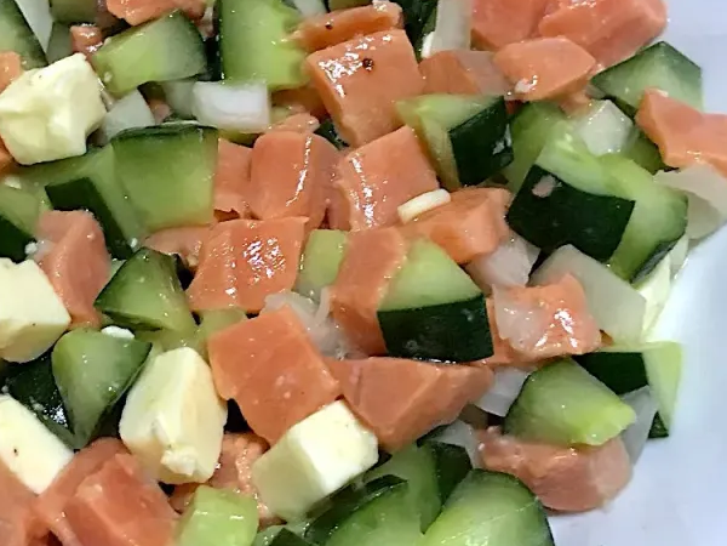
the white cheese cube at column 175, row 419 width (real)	16 millimetres.
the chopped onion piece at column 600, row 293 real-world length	19 millimetres.
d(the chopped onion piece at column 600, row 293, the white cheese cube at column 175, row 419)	72 millimetres.
